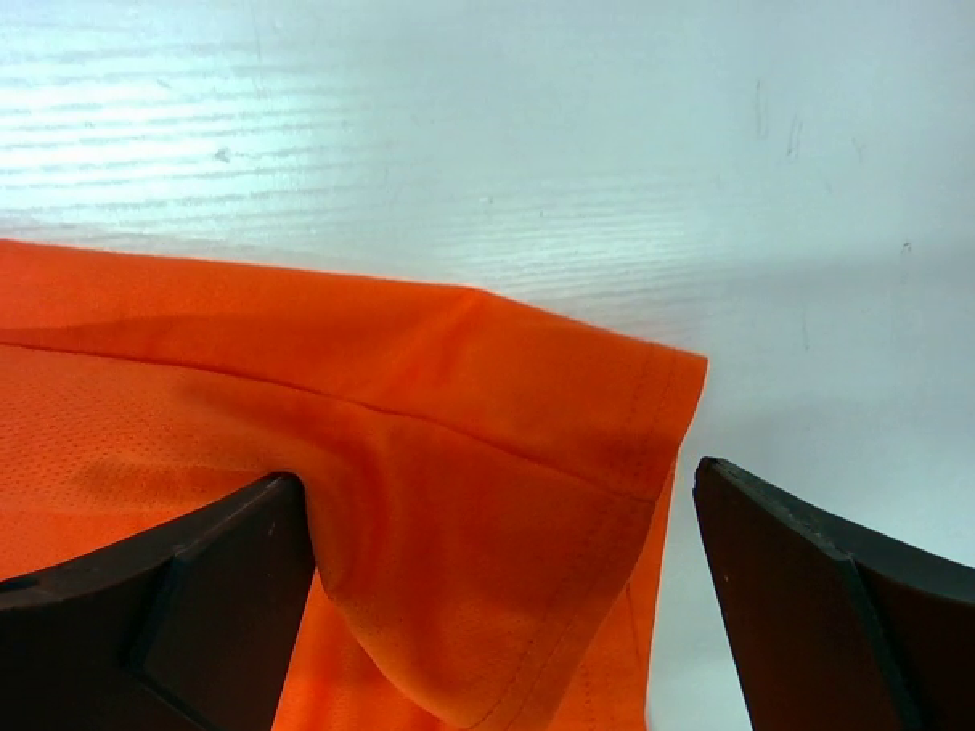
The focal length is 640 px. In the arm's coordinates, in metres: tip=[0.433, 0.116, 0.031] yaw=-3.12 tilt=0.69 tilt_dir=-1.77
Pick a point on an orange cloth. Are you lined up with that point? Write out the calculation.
Orange cloth: at (479, 442)
Where the gripper would land if lowered vertically: (499, 453)
Gap right in the image ≈ -0.005 m
Gap up in the image ≈ 0.003 m
Image right, in the arm's axes = (cos(yaw), sin(yaw)) = (cos(-3.12), sin(-3.12)) = (-1.000, -0.022)
Image up, in the arm's axes = (-sin(yaw), cos(yaw)) = (0.022, -1.000)
Move = gap right * image right + gap up * image up = -0.005 * (-1.000, -0.022) + 0.003 * (0.022, -1.000) = (0.005, -0.003) m
Goal = tip + move = (0.433, 0.116) + (0.005, -0.003) = (0.438, 0.113) m
Length of the move = sqrt(0.005^2 + (-0.003)^2) = 0.006 m
Lined up (within 0.02 m)? 0.006 < 0.02, so yes
